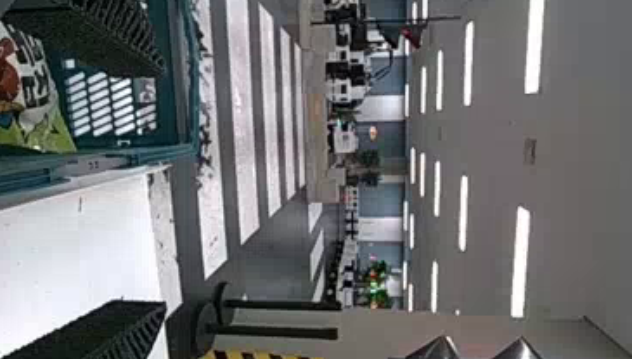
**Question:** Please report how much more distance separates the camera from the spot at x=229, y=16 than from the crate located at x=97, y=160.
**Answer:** 2.71 meters

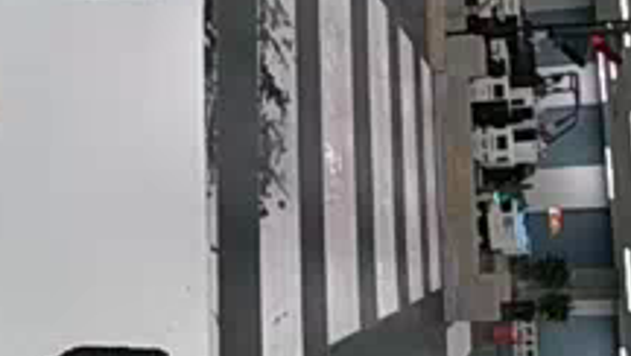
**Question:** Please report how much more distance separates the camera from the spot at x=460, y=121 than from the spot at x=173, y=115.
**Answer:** 6.79 meters

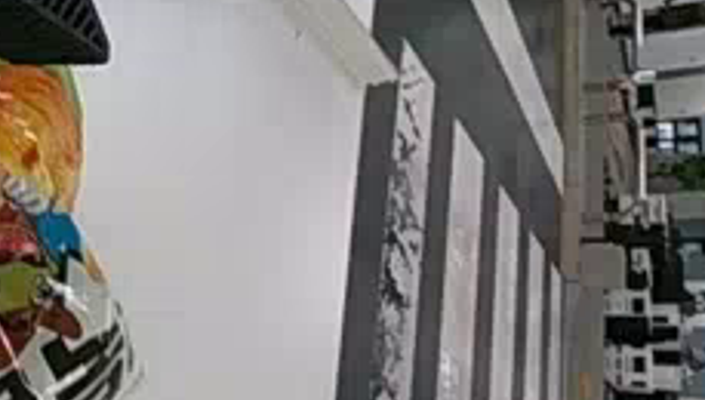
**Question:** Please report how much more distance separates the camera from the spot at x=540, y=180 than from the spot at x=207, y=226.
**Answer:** 5.03 meters

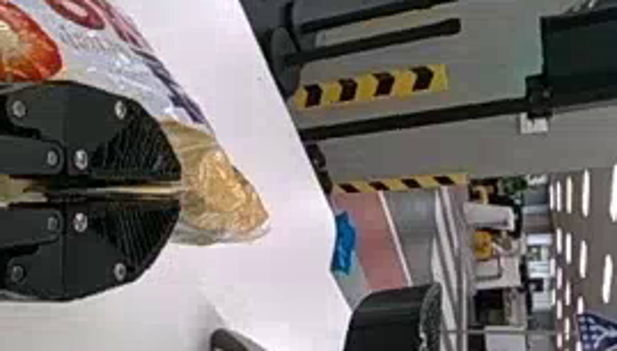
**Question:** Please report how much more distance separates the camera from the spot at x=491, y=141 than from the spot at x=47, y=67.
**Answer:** 2.19 meters

